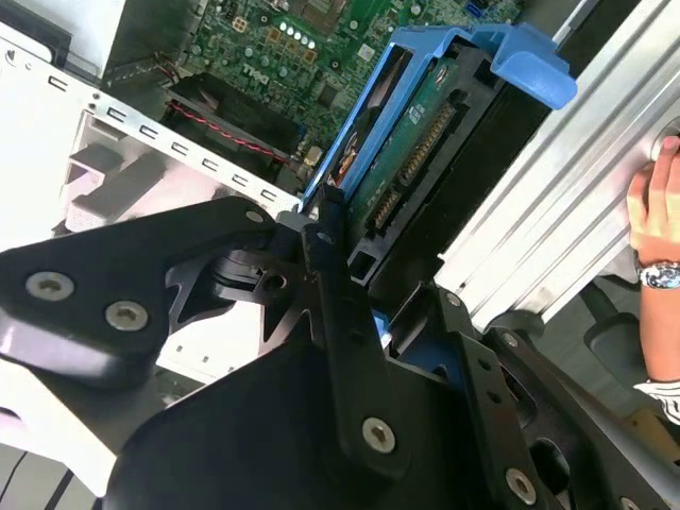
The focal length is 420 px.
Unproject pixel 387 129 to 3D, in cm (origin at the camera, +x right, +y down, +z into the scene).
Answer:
(1.7, -4.4, 14.9)

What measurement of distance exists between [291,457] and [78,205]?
34.2 centimetres

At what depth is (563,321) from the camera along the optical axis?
63.90 inches

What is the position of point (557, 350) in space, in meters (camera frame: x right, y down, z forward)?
(0.893, 0.396, 1.705)

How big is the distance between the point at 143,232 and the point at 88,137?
1.444 feet

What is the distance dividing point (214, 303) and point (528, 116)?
0.096 m

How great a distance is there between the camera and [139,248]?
82 mm

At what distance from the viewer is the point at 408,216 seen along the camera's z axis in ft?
0.414

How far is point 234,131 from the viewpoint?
0.287m

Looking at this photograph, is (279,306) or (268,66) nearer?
(279,306)

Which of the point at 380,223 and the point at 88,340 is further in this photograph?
the point at 380,223

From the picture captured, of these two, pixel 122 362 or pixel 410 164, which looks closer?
pixel 122 362

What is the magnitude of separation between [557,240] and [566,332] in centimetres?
134.8

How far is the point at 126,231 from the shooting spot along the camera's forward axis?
0.276 ft

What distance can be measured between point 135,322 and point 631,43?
51.0cm

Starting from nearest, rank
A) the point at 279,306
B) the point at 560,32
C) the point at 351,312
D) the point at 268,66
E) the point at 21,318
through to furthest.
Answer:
the point at 21,318, the point at 351,312, the point at 279,306, the point at 560,32, the point at 268,66

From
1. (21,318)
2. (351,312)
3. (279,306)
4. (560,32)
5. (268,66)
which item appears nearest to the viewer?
(21,318)

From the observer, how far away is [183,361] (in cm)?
61.4

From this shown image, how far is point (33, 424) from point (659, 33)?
543 millimetres

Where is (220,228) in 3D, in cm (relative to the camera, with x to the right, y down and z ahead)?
(-2.8, -0.6, 10.1)

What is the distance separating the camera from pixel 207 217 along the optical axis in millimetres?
102

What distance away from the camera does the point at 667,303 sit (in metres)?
0.516

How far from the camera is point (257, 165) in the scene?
299 mm
